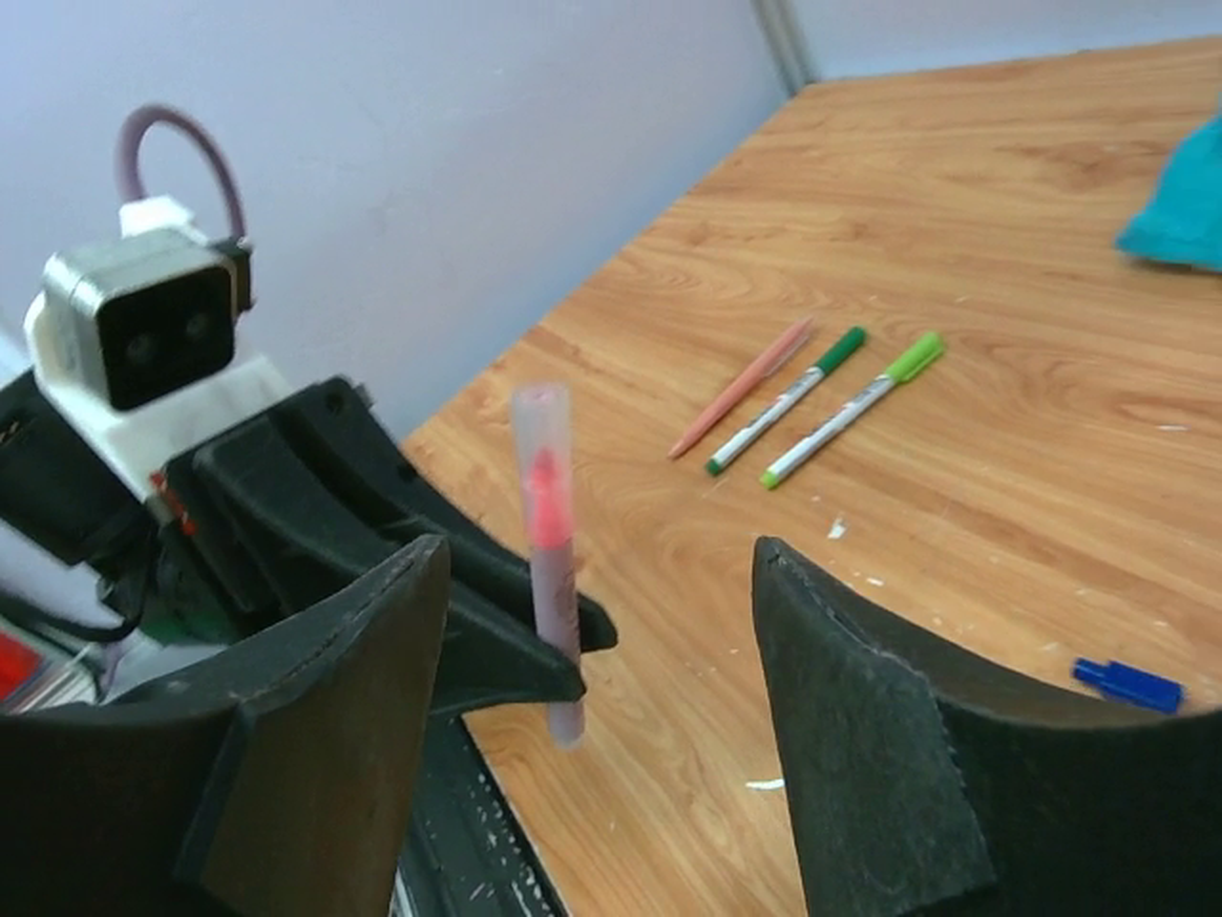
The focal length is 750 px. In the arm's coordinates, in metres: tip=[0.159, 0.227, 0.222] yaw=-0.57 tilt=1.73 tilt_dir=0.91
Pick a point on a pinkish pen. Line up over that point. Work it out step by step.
Pinkish pen: at (541, 405)
Going straight down, the gripper lands at: (873, 912)
Gap right in the picture ≈ 0.001 m
Gap up in the picture ≈ 0.028 m
Picture right, in the arm's axes = (cos(yaw), sin(yaw)) = (cos(-0.57), sin(-0.57)) = (0.842, -0.540)
Picture up, in the arm's axes = (-sin(yaw), cos(yaw)) = (0.540, 0.842)
Move = gap right · picture right + gap up · picture up = 0.001 · (0.842, -0.540) + 0.028 · (0.540, 0.842) = (0.016, 0.023) m
Goal = tip + move = (0.159, 0.227) + (0.016, 0.023) = (0.175, 0.250) m
Length of the move = √(0.016² + 0.023²) = 0.028 m
Lined up to begin with (within 0.02 m)? 0.028 ≥ 0.02, so no
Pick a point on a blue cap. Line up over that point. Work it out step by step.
Blue cap: at (1121, 682)
Going straight down, the gripper lands at: (873, 912)
Gap right in the picture ≈ 0.111 m
Gap up in the picture ≈ 0.052 m
Picture right, in the arm's axes = (cos(yaw), sin(yaw)) = (cos(-0.57), sin(-0.57)) = (0.842, -0.540)
Picture up, in the arm's axes = (-sin(yaw), cos(yaw)) = (0.540, 0.842)
Move = gap right · picture right + gap up · picture up = 0.111 · (0.842, -0.540) + 0.052 · (0.540, 0.842) = (0.122, -0.016) m
Goal = tip + move = (0.159, 0.227) + (0.122, -0.016) = (0.281, 0.211) m
Length of the move = √(0.122² + (-0.016)²) = 0.123 m
Lined up to begin with (within 0.02 m)? 0.123 ≥ 0.02, so no
